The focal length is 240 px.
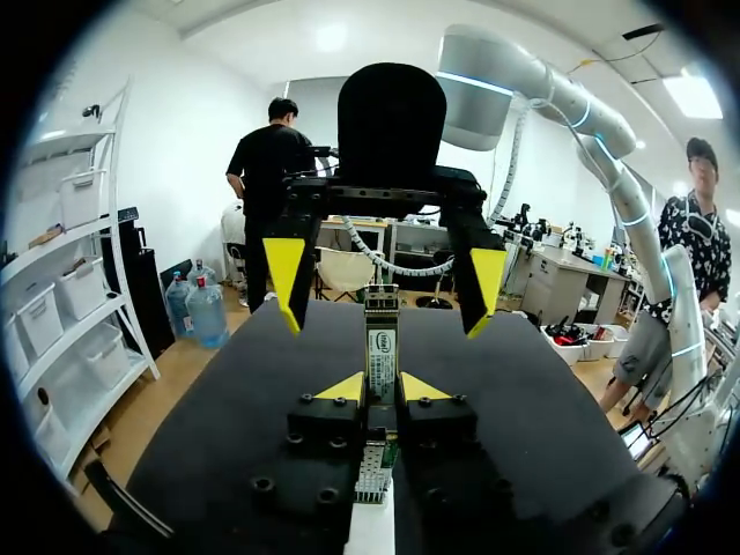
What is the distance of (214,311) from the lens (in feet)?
4.464

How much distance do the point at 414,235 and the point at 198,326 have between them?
2315 millimetres

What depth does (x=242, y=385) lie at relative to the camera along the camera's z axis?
0.991 feet

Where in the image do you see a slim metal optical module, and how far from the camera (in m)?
(380,328), 0.116 m

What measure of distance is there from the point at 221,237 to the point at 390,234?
191.8cm

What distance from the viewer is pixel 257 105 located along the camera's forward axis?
2.227m

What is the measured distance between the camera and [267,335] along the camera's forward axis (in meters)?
0.433

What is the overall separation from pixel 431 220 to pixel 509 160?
54.26 inches

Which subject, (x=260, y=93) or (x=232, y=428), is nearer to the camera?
(x=232, y=428)

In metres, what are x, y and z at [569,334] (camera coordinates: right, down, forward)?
(1.503, 0.416, 1.486)

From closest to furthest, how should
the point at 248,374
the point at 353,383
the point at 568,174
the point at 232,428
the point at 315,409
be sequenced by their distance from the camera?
the point at 315,409 → the point at 353,383 → the point at 232,428 → the point at 248,374 → the point at 568,174

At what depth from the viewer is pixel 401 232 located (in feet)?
8.894

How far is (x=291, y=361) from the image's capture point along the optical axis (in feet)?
1.237

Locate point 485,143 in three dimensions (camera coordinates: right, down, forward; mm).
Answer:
(128, -171, 245)

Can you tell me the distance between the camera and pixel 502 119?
0.221 meters

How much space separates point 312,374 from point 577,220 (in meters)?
3.630

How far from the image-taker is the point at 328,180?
0.147 meters

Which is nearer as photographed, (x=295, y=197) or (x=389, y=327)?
(x=389, y=327)
